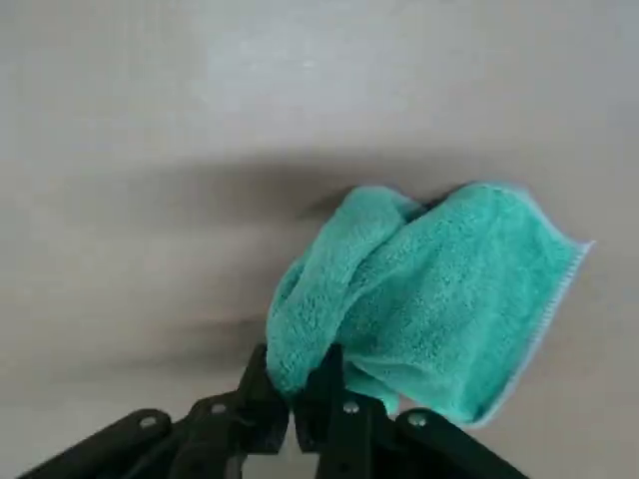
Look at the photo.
The nearer to the camera, of the green cloth at [419, 299] and point [83, 313], is the green cloth at [419, 299].
The distance from point [187, 363] to point [491, 216] is 17cm.
Point [491, 216] is at a depth of 17cm.
The distance separating point [83, 313] and the green cloth at [419, 299] is roughly 16cm.
The range from the camera to point [11, 236] is 18cm.
distance from point [11, 236] to point [615, 203] is roughly 28cm
